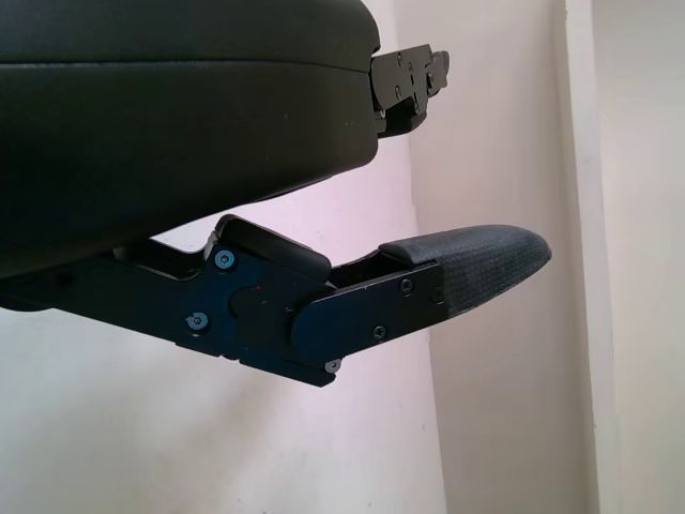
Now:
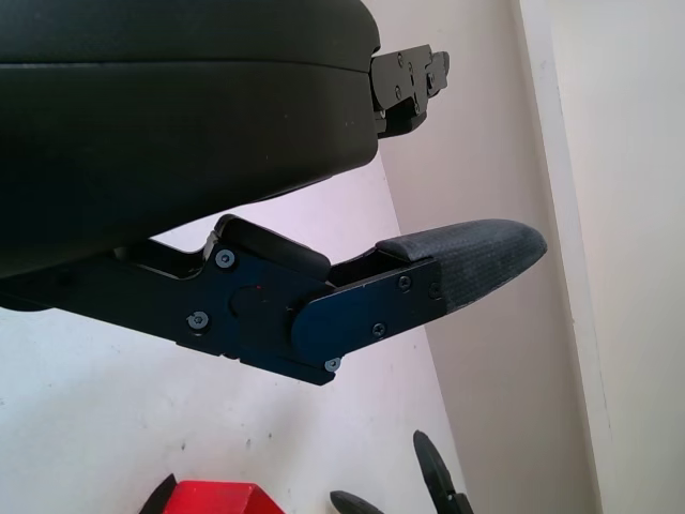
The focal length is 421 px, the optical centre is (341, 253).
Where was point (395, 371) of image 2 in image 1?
[392, 454]
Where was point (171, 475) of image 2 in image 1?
out of view
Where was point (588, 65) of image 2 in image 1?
[619, 171]
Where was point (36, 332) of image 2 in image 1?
[40, 366]
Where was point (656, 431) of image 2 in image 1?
out of view
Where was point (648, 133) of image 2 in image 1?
[675, 244]
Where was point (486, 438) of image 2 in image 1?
out of view
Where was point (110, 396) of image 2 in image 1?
[99, 448]
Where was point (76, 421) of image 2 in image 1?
[57, 473]
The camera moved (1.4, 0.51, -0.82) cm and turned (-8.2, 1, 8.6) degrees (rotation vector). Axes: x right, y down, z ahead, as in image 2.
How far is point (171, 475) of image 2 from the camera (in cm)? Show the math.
Match in image 1: out of view, so can't triangulate
Depth ≈ 22.4 cm
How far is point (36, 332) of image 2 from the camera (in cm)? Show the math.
Match in image 1: (40, 366)
Lens distortion: small
With the camera's turn undone = (40, 366) rotated by (8.2, -1, -8.6) degrees = (55, 347)
Parallax in x = 55 - 36 = 19 px
Pixels from centre = 55 - 341 = -286 px
Depth = (focal length × move right - pixels from centre × move ahead) / parallax = (421 × 1.4 - (-286) × (-0.82)) / 19 = (589.4 - 234.52) / 19 = 354.88 / 19 = 18.7 cm
